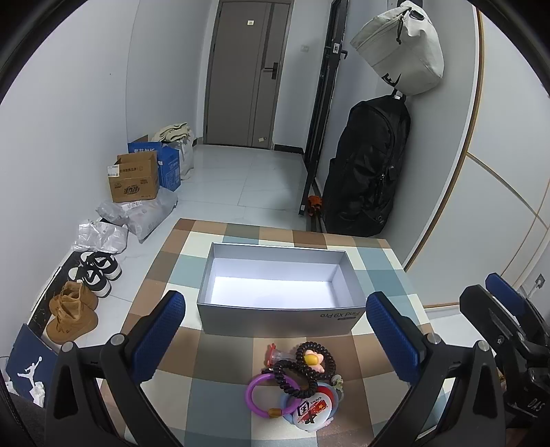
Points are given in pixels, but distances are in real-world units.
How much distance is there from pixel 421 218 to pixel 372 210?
0.468 ft

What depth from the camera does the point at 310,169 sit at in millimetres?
1100

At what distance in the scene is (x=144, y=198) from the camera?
936 mm

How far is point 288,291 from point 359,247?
18.9cm

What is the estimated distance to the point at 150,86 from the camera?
3.271 ft

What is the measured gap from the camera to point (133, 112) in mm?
935

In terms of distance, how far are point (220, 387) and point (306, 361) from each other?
93 millimetres

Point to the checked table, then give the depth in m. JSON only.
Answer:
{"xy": [193, 358], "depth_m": 0.188}

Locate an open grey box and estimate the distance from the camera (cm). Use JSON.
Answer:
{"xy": [280, 311], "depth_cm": 19.2}

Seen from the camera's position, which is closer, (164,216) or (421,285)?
(421,285)

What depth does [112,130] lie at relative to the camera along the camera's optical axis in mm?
789

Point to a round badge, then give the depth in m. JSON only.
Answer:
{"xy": [309, 409], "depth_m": 0.141}

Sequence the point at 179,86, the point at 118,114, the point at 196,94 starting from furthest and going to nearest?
the point at 196,94 > the point at 179,86 > the point at 118,114

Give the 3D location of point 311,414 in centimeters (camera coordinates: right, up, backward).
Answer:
(3.3, -15.8, -13.4)

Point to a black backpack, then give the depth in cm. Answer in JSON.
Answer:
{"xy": [368, 169], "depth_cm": 47.6}

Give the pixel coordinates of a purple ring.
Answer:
(260,395)

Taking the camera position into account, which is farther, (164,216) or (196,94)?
(196,94)

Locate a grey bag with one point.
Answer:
[399,52]

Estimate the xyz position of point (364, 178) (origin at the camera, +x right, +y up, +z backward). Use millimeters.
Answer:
(231, 143, -493)

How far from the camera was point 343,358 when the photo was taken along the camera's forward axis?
210 mm

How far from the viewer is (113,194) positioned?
85.1 centimetres

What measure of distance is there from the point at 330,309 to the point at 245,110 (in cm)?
242.5

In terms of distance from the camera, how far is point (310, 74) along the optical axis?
180.2 centimetres
